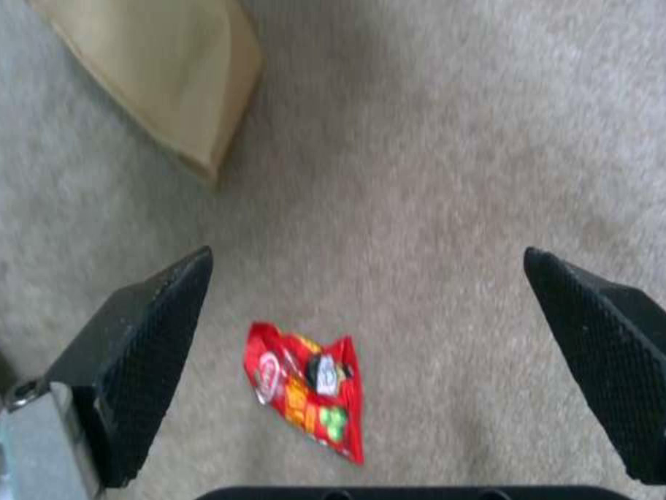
The Euclidean distance from point x=644, y=169 to the red wrapper at pixel x=307, y=393 measures 25 centimetres.
Between the red wrapper at pixel x=307, y=393 and point x=341, y=71, the greater distance from the camera belongs to point x=341, y=71.
The Euclidean distance from point x=407, y=408 to point x=341, y=71 measures 18 centimetres.
Point x=101, y=148 has a depth from the camera of 26 centimetres.
The distance from the camera to point x=474, y=370 is 21 centimetres.
In the real scene, point x=53, y=152 and point x=101, y=148 are separated by 4 centimetres, point to point.
From the viewpoint of this photo, point x=53, y=152 is 26 centimetres away.
Seen from the camera, of point x=407, y=408 and point x=644, y=169 the further one is point x=644, y=169.
